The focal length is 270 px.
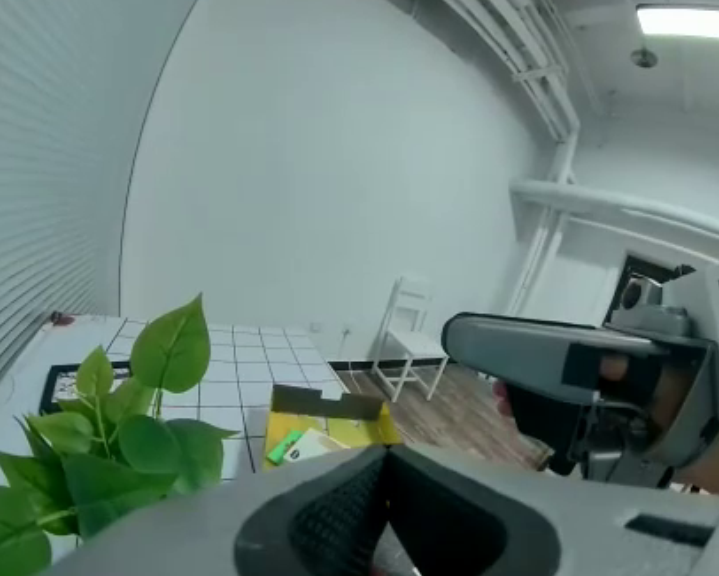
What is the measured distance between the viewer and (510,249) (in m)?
2.578

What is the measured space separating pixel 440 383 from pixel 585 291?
1691 mm

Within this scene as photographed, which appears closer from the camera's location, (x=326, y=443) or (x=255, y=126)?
(x=326, y=443)

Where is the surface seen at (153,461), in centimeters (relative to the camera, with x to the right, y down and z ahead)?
(-10.6, 8.4, 10.1)

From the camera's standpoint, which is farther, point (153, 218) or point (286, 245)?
point (286, 245)

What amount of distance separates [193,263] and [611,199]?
289.6 centimetres

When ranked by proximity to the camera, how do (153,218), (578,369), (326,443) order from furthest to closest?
1. (153,218)
2. (326,443)
3. (578,369)

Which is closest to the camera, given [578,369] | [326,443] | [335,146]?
[578,369]

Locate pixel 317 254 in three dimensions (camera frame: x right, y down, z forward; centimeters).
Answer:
(-25.7, -21.0, 165.2)

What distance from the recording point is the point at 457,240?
2.187 metres

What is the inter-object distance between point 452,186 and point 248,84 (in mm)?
1550

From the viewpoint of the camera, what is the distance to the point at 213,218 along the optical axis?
1.238 meters

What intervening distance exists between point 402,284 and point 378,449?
6.539 feet

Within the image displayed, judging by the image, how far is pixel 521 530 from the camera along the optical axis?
40 millimetres

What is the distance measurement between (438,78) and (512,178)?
1209mm

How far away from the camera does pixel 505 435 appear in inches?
68.67

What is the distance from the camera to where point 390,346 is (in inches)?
86.47

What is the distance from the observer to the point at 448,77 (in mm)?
1667

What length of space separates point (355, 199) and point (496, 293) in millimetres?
1919

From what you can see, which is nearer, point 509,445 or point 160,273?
point 160,273

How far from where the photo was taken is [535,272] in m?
2.388

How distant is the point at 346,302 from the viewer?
1868 mm

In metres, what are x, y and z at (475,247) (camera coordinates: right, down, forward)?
(1.058, -0.390, 2.323)
